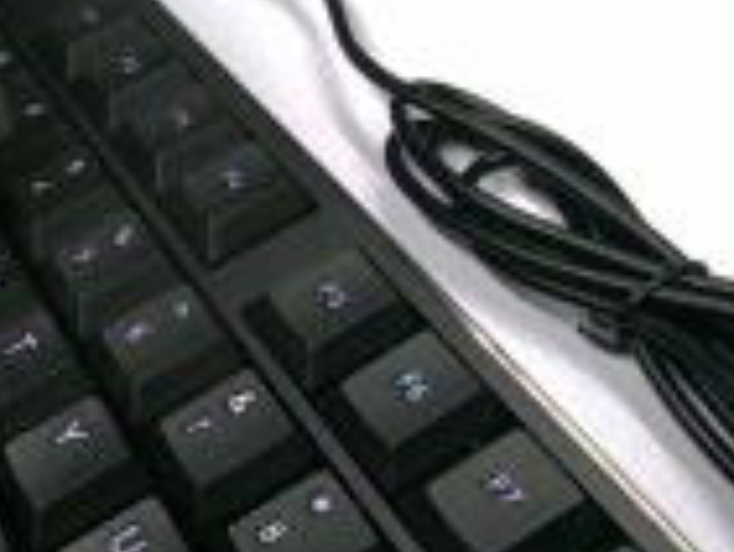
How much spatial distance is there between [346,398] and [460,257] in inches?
1.94

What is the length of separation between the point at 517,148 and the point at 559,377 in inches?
1.55

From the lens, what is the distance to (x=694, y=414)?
158 millimetres

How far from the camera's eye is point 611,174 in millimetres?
196

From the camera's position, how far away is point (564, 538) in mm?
129

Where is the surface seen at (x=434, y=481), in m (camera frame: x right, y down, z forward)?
(0.008, 0.024, 0.134)

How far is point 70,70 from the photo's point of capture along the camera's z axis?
201 mm

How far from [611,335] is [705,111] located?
2.20 inches

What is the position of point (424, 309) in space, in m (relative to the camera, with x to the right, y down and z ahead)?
(0.007, 0.005, 0.155)

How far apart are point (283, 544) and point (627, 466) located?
2.10 inches

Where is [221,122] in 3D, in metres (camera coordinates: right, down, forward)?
(-0.024, -0.025, 0.183)

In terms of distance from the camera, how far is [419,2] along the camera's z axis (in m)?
0.235

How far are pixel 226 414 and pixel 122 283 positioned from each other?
31 millimetres

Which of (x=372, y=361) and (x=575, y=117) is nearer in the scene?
(x=372, y=361)

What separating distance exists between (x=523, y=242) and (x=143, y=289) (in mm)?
58

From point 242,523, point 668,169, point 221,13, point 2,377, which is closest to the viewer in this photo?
point 242,523

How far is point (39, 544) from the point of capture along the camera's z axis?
0.447ft

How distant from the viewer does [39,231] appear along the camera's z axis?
0.569 ft

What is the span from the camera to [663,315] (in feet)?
0.533

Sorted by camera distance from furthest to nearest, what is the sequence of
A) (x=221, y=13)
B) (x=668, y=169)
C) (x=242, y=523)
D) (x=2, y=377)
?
(x=221, y=13)
(x=668, y=169)
(x=2, y=377)
(x=242, y=523)

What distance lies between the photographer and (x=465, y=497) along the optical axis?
5.19 inches

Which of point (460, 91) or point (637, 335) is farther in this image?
point (460, 91)

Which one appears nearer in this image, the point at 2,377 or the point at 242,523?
the point at 242,523
